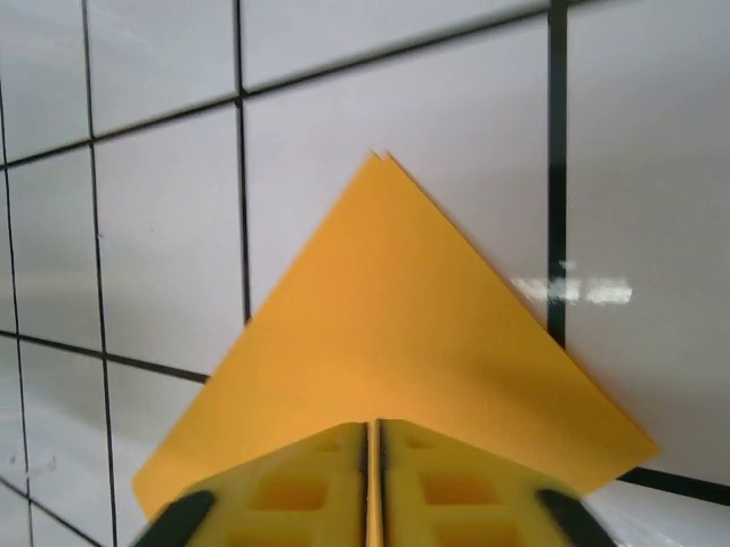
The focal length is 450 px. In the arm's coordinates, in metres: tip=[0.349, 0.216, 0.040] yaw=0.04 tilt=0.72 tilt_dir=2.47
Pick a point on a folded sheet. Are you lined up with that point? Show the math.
Folded sheet: pixel (388, 331)
Going straight down, the gripper lands at: (437, 406)
Gap right in the picture ≈ -0.014 m
Gap up in the picture ≈ 0.019 m
Picture right, in the arm's axes = (cos(yaw), sin(yaw)) = (cos(0.04), sin(0.04)) = (0.999, 0.040)
Picture up, in the arm's axes = (-sin(yaw), cos(yaw)) = (-0.040, 0.999)
Move = gap right × picture right + gap up × picture up = -0.014 × (0.999, 0.040) + 0.019 × (-0.040, 0.999) = (-0.015, 0.018) m
Target = tip + move = (0.349, 0.216) + (-0.015, 0.018) = (0.334, 0.234) m
Length of the move = √((-0.015)² + 0.018²) = 0.023 m
Lined up (within 0.02 m)? 0.023 ≥ 0.02, so no
